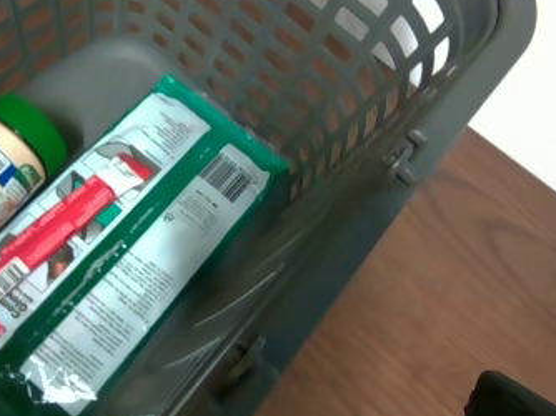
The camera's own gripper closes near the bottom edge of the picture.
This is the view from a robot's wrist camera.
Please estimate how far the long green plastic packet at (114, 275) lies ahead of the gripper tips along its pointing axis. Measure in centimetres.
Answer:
26.7 cm.
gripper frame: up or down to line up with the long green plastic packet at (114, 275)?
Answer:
Down.
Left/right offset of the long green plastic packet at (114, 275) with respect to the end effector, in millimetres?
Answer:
Left 87 mm.
